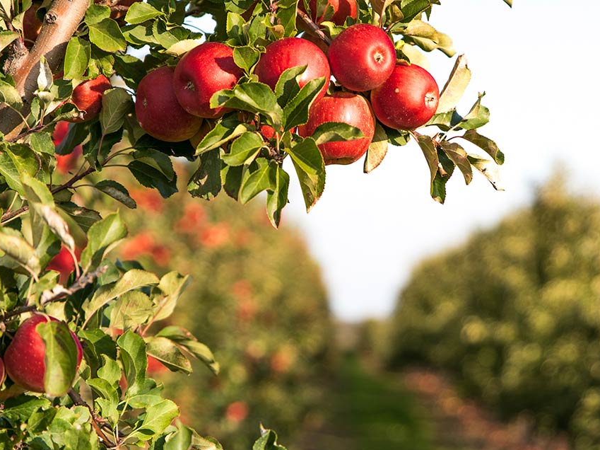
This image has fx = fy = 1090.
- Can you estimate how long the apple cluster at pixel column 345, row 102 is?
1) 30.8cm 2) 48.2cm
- 1)
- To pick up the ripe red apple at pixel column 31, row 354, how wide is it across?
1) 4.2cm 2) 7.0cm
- 2)
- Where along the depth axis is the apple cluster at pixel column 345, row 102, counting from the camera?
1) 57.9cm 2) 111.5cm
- 2)
